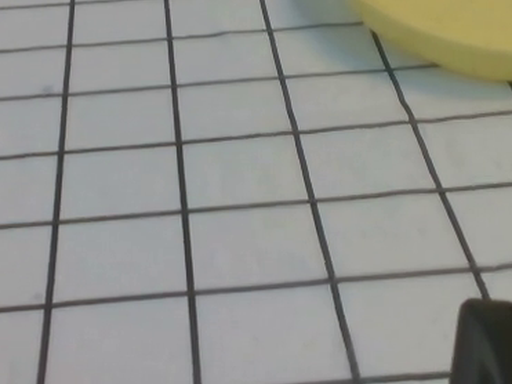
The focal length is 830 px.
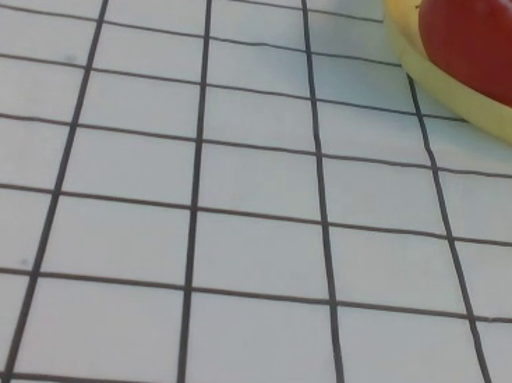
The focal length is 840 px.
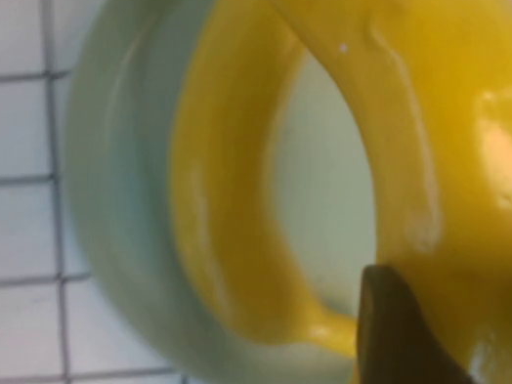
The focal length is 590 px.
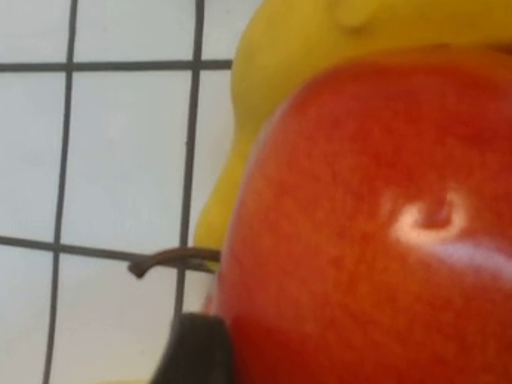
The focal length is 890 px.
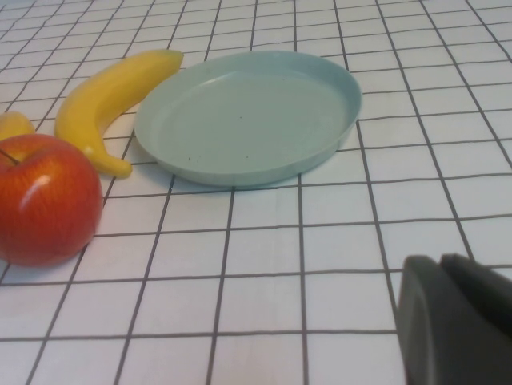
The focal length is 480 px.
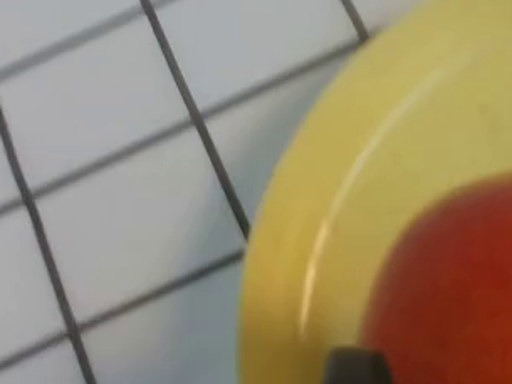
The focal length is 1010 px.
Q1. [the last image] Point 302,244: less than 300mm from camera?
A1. Yep.

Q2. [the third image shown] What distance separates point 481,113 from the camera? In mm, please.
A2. 100mm from the camera.

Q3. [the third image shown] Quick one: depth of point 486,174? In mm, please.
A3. Roughly 100mm from the viewpoint.

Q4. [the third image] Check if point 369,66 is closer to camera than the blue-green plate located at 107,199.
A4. Yep.

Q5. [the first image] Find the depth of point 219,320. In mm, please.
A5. I'd say 270mm.

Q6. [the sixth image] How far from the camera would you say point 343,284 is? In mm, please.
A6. Estimated at 234mm.

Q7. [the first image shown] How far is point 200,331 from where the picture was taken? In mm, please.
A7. Approximately 266mm.

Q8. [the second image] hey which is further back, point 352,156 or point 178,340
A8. Looks like point 352,156.

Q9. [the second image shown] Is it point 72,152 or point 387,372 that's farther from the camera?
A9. Point 72,152 is further away.

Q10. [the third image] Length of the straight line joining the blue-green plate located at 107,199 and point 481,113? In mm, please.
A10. Around 163mm, point to point.

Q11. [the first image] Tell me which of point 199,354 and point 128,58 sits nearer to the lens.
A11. I'd say point 199,354.

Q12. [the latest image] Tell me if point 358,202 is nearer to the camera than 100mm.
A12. Nope.

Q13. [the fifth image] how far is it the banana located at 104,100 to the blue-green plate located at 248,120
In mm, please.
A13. It's about 124mm.

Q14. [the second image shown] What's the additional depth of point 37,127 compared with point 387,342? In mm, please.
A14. By about 57mm.

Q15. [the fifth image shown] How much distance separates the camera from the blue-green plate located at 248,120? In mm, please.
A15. Estimated at 409mm.

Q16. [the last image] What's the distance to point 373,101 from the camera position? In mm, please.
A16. About 240mm from the camera.

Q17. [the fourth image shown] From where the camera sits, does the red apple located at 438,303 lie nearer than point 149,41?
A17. Yep.

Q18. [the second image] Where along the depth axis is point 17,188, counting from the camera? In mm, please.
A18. 295mm from the camera.

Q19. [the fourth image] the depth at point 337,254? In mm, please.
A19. The depth is 99mm.

